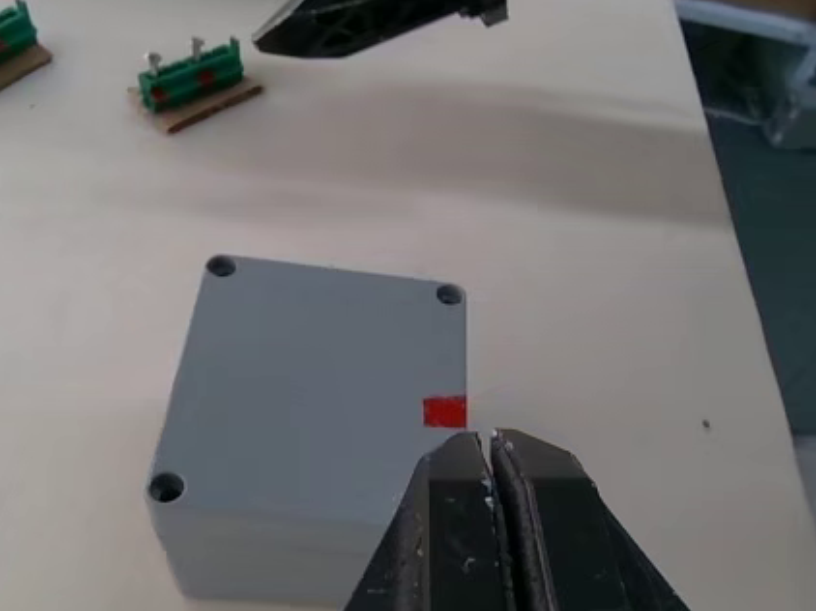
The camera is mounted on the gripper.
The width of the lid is seven centimetres.
